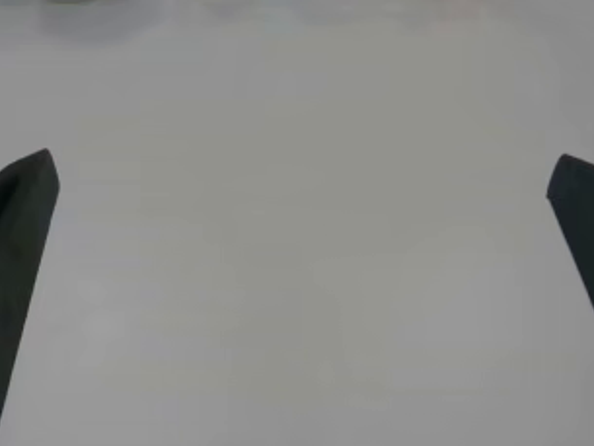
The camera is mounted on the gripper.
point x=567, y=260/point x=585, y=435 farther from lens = Point x=567, y=260.
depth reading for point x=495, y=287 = 29.3 cm.
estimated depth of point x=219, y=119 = 37.0 cm.
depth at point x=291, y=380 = 25.4 cm.
